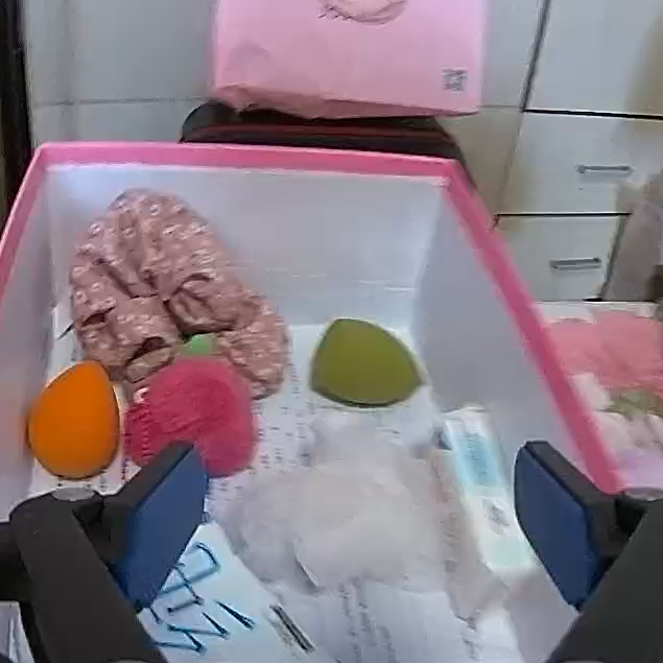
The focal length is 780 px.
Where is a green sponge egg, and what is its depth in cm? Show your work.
Location: (362, 368)
Edges: (315, 352), (421, 379)
Apparent size = sqrt((421 - 315)**2 + (379 - 352)**2) = 109 px
Actual size ~ 5.4 cm
Distance = focal length * actual size / apparent size = 780 * 5.4 / 109 = 38.6 cm
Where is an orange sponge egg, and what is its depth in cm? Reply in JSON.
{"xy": [72, 420], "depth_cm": 30.3}
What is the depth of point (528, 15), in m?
1.025
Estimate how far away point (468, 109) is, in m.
0.896
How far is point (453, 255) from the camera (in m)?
0.366
